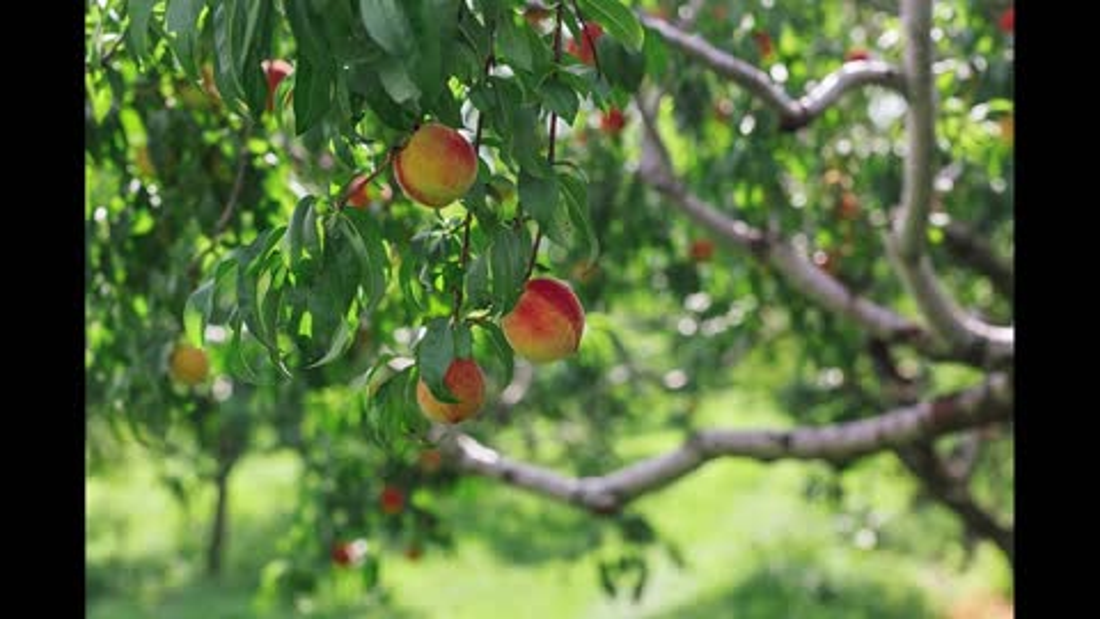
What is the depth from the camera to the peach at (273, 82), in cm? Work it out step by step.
Edges: (267, 59), (273, 109)
Physical size across the view ≈ 5.1 cm
Apparent size = √((273 − 267)² + (109 − 59)²) = 50 px
Focal length ≈ 2570 px
Distance = focal length × physical size / apparent size = 2570 × 5.1 / 50 = 262.1 cm
